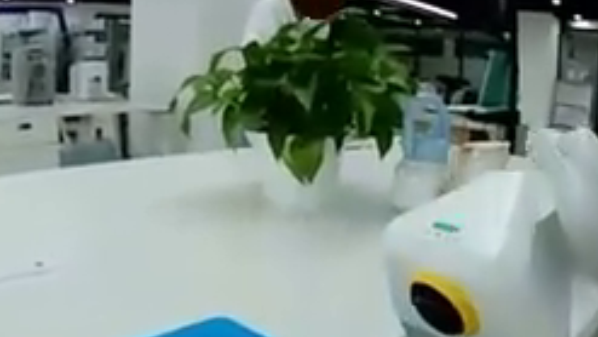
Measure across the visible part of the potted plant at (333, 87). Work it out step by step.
True size ≈ 33.5 cm
Edges: (223, 132), (407, 58)
Size in pixels = √((407 − 223)² + (132 − 58)²) = 198 px
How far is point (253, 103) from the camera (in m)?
0.790
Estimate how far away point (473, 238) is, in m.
0.135
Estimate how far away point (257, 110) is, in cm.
78.5
